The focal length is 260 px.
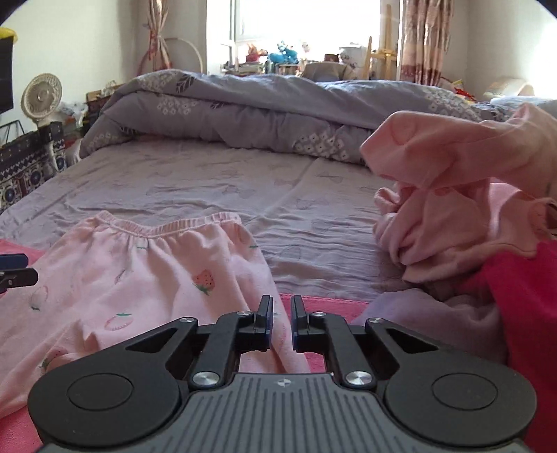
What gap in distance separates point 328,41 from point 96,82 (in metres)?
2.205

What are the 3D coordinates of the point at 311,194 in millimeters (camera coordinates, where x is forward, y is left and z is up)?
(430, -43, 73)

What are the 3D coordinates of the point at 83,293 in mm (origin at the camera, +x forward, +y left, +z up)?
(197, 202, -56)

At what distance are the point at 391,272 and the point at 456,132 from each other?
0.580ft

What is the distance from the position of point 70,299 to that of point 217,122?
570 mm

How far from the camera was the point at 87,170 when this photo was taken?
20.78 inches

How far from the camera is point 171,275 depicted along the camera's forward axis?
232 mm

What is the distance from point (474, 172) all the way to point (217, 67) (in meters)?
2.643

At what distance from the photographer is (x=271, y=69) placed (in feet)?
7.544

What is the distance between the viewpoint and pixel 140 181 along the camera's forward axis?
46.4 centimetres

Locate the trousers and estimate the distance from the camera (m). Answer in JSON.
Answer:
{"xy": [139, 279], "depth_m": 0.225}

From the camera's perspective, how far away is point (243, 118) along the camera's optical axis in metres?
0.602

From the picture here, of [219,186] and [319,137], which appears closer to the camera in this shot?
[219,186]

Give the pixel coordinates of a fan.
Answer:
(42, 96)

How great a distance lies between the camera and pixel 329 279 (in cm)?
27.0

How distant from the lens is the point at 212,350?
0.220 feet

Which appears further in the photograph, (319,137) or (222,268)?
(319,137)

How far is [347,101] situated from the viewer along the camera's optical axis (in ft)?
1.828
